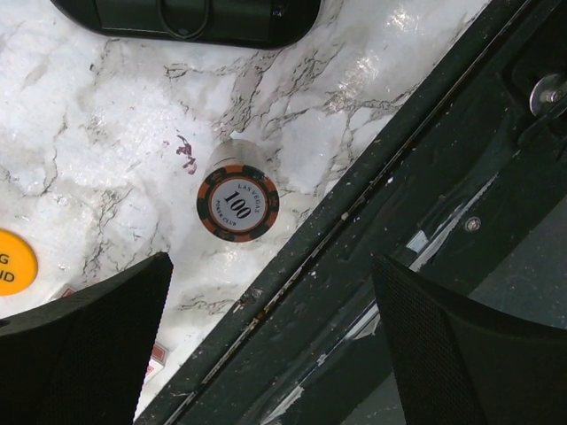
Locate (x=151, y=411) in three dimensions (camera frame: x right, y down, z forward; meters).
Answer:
(-0.115, 0.166, 0.293)

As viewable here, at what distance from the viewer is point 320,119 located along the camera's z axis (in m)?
0.223

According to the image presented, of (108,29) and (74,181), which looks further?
(74,181)

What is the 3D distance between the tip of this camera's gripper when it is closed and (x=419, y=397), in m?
0.075

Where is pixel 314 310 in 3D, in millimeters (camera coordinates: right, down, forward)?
(22, 74, 275)

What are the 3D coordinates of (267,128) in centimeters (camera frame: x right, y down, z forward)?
(-1.2, -5.6, 22.1)

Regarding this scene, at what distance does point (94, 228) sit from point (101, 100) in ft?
0.274

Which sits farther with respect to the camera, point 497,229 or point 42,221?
point 497,229

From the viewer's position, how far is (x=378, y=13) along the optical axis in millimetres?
206

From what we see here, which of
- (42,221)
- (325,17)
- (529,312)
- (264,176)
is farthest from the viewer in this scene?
(529,312)

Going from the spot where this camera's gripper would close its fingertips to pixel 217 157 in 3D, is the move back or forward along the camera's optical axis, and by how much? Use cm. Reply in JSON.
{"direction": "forward", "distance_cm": 4.7}

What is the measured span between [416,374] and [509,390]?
0.138ft

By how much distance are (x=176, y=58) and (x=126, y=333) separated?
160 millimetres

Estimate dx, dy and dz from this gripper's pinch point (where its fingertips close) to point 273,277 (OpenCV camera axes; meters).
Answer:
(-0.003, 0.027, 0.113)

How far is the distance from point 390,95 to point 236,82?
0.323 ft

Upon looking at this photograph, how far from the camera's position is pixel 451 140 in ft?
0.787

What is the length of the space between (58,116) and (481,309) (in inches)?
9.22

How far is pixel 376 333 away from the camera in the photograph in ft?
0.933

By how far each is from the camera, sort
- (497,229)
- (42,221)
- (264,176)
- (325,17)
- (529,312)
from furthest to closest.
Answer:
(529,312)
(497,229)
(42,221)
(325,17)
(264,176)

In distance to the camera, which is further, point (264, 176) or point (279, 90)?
point (279, 90)

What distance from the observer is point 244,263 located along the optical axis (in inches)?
9.93

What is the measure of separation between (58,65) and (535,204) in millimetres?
334

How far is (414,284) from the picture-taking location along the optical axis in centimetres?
10.6

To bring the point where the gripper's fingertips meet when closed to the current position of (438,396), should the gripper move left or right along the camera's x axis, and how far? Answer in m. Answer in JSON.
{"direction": "right", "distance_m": 0.045}

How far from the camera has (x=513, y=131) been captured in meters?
0.241

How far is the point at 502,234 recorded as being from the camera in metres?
0.266

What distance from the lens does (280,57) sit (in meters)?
0.208
